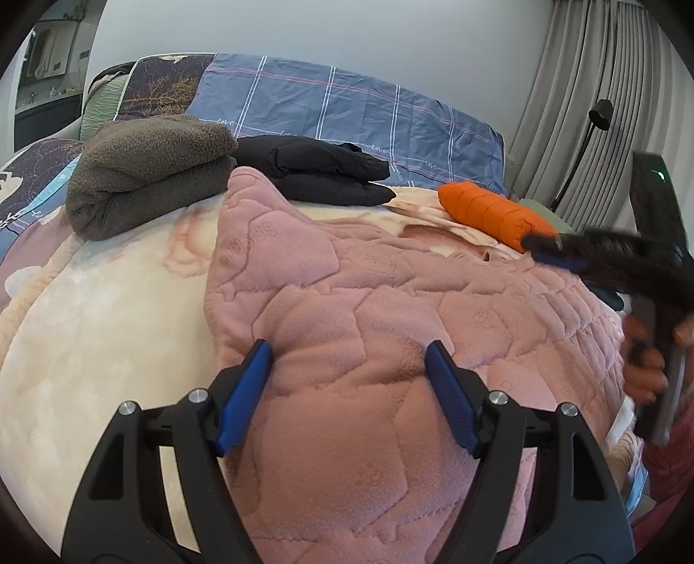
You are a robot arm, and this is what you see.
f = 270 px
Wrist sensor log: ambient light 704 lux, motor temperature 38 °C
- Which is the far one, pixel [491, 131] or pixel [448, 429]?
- pixel [491, 131]
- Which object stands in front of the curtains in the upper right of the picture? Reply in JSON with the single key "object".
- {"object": "lamp"}
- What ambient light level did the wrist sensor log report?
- The ambient light level was 704 lux.
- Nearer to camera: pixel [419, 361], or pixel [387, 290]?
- pixel [419, 361]
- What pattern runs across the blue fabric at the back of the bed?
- The blue fabric has a pattern of light lines crossing it, with some script-like lettering.
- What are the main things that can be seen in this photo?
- The photo shows a bed with blankets and folded fabric, an orange rolled item, a lamp, curtains, gripper jaws, and a hand holding a second gripper-like device.
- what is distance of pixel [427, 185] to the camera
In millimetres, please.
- 1009 mm
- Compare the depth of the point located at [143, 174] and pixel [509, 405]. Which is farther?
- the point located at [143, 174]
